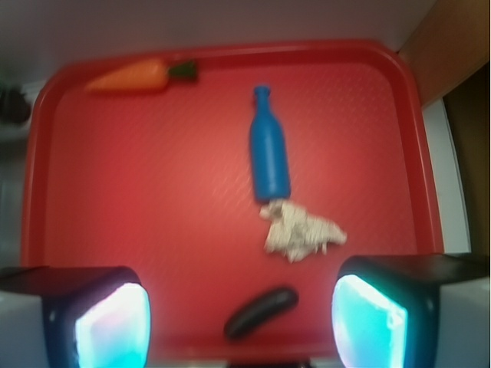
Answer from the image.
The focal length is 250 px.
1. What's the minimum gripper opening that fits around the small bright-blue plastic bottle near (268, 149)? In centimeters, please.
3.5 cm
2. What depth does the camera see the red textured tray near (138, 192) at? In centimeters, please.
26.4 cm
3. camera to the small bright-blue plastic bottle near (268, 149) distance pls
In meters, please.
0.242 m
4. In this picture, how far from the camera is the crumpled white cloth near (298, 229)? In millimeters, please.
231 mm
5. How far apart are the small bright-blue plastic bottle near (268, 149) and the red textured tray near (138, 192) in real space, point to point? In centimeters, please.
14.1 cm
